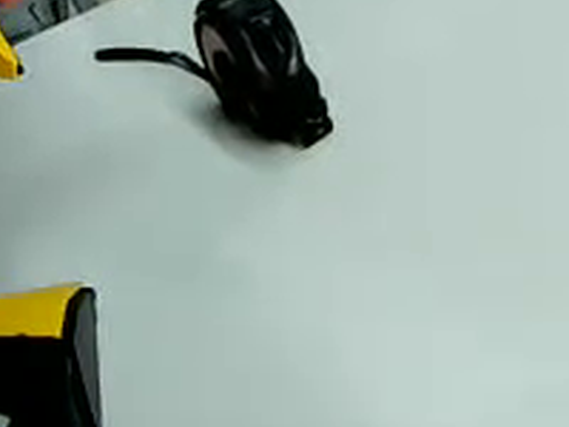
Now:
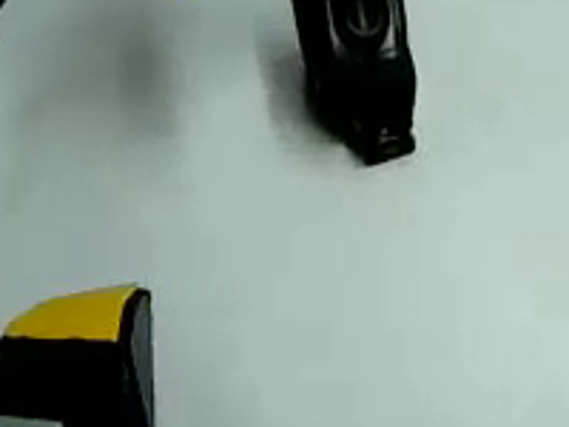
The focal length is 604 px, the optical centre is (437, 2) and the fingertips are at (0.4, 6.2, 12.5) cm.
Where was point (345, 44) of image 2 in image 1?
[268, 67]
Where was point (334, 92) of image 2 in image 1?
[267, 107]
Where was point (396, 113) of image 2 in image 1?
[316, 104]
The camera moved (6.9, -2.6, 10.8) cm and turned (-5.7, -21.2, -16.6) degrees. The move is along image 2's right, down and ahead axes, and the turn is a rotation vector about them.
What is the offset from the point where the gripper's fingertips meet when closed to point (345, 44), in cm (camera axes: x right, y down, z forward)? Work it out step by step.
In image 1: (268, 67)
Lens distortion: small
With the camera's turn undone = (268, 67) rotated by (5.7, 21.2, 16.6) degrees = (491, -12)
Shift in x = 491 − 345 = 146 px
Pixels from centre = 491 − 437 = 54 px
Depth = (focal length × move right − pixels from centre × move ahead) / shift = (604 × 6.9 − 54 × 10.8) / 146 = (4167.6 − 583.2) / 146 = 3584.4 / 146 = 24.6 cm
Right of the camera = (x − centre x) × depth / focal length = (345 − 437) × 24.6 / 604 = -3.7 cm
Down from the camera = (y − centre y) × depth / focal length = (44 − 2) × 24.6 / 604 = 1.7 cm
Offset = (right, down, depth) − fingertips = (-3.7, 1.7, 24.6) − (0.4, 6.2, 12.5) = (-4.1, -4.5, 12.1) cm
Would closing now pinch that exact spot? no
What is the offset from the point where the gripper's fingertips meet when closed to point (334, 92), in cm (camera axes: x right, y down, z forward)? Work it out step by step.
In image 1: (267, 107)
Lens distortion: small
With the camera's turn undone = (267, 107) rotated by (5.7, 21.2, 16.6) degrees = (479, 25)
Shift in x = 479 − 334 = 145 px
Pixels from centre = 479 − 437 = 42 px
Depth = (focal length × move right − pixels from centre × move ahead) / shift = (604 × 6.9 − 42 × 10.8) / 145 = (4167.6 − 453.6) / 145 = 3714 / 145 = 25.6 cm
Right of the camera = (x − centre x) × depth / focal length = (334 − 437) × 25.6 / 604 = -4.4 cm
Down from the camera = (y − centre y) × depth / focal length = (92 − 2) × 25.6 / 604 = 3.8 cm
Offset = (right, down, depth) − fingertips = (-4.4, 3.8, 25.6) − (0.4, 6.2, 12.5) = (-4.8, -2.4, 13.1) cm
Would closing now pinch that exact spot? no
